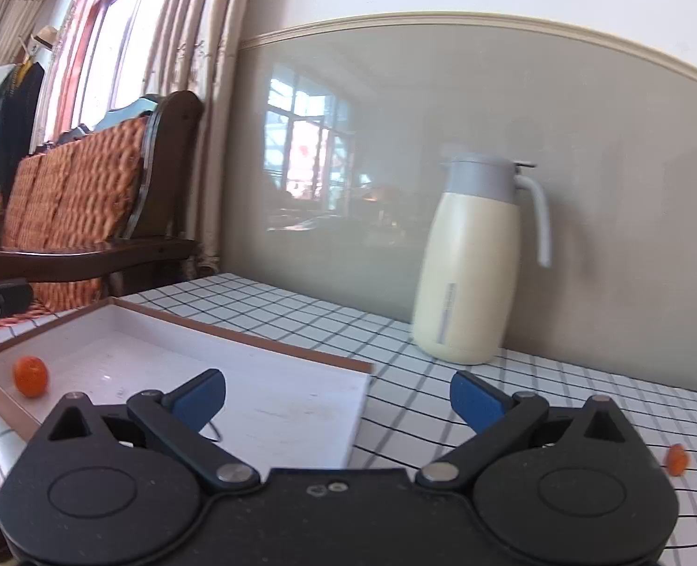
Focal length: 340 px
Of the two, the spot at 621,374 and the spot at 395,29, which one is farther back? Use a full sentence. Of the spot at 621,374 and the spot at 395,29, the more remote from the camera is the spot at 395,29.
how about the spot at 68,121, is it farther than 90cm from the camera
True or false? true
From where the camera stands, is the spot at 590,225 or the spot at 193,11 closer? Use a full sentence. Looking at the spot at 590,225 and the spot at 193,11, what sits nearer the lens is the spot at 590,225.
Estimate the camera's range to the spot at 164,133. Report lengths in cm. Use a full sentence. In this image, the depth of the spot at 164,133 is roughly 61.0cm.
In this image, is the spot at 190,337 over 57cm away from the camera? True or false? false
